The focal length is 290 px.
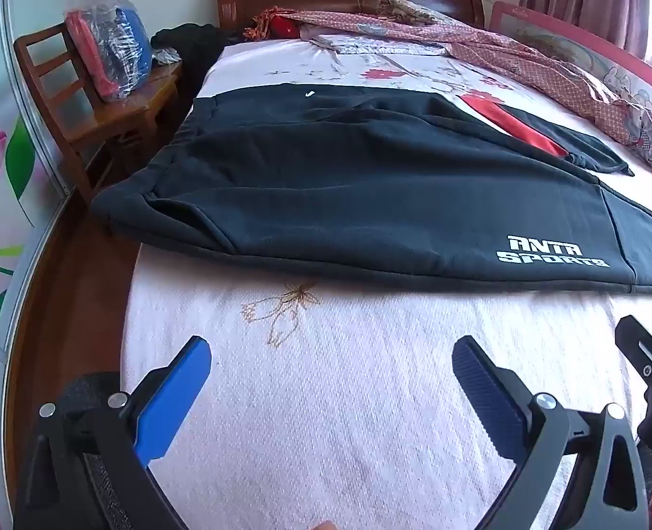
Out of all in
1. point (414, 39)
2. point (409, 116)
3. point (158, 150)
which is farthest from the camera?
point (414, 39)

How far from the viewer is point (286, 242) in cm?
19.9

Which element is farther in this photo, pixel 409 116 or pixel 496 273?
pixel 409 116

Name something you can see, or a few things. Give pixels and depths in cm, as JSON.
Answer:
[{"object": "white-sheeted bed", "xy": [331, 415], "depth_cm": 14.9}]

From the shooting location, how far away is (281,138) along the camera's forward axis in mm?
271

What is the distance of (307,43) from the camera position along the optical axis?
92.4 cm

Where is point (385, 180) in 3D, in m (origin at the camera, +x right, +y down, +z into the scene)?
(0.056, -0.080, 0.266)

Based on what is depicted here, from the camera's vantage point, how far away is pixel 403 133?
0.929 ft

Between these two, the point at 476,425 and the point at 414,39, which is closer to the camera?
the point at 476,425

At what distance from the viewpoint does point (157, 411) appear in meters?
0.067

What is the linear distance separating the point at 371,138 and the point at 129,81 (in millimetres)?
1059

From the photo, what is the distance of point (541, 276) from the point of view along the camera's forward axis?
19.4cm

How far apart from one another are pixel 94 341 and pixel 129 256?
0.390 m

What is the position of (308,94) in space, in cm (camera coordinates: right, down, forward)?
(-2.9, -28.1, 42.6)

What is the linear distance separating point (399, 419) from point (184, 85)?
1510 mm

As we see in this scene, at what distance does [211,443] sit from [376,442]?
0.305 feet

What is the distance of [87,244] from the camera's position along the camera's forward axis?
107.7cm

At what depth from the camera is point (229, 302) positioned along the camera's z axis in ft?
0.643
